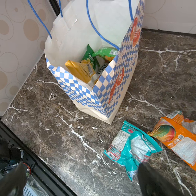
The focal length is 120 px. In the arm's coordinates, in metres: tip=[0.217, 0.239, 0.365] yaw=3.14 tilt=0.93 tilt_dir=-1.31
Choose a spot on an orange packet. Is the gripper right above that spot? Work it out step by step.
Orange packet: pixel (184, 139)
Spot straight below the gripper: (116, 162)
Offset right in the image ≈ 0.191 m
Offset up in the image ≈ 0.057 m
Image right, in the arm's axes = (cos(yaw), sin(yaw)) = (cos(3.14), sin(3.14)) = (-1.000, 0.002)
Image up, in the arm's axes = (-sin(yaw), cos(yaw)) = (-0.002, -1.000)
Move = offset right × image right + offset up × image up = 0.191 × (-1.000, 0.002) + 0.057 × (-0.002, -1.000) = (-0.191, -0.057) m
Goal = tip + move = (0.217, 0.239) + (-0.191, -0.057) = (0.026, 0.182) m
Length of the move = √((-0.191)² + (-0.057)²) = 0.199 m
Lined up (within 0.02 m)? 0.199 ≥ 0.02, so no
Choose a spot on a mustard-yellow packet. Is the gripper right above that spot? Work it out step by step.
Mustard-yellow packet: pixel (81, 70)
Spot straight below the gripper: (116, 162)
Offset right in the image ≈ -0.060 m
Offset up in the image ≈ 0.229 m
Image right, in the arm's axes = (cos(yaw), sin(yaw)) = (cos(3.14), sin(3.14)) = (-1.000, 0.002)
Image up, in the arm's axes = (-sin(yaw), cos(yaw)) = (-0.002, -1.000)
Move = offset right × image right + offset up × image up = -0.060 × (-1.000, 0.002) + 0.229 × (-0.002, -1.000) = (0.060, -0.229) m
Goal = tip + move = (0.217, 0.239) + (0.060, -0.229) = (0.277, 0.010) m
Length of the move = √(0.060² + (-0.229)²) = 0.237 m
Lined up (within 0.02 m)? 0.237 ≥ 0.02, so no
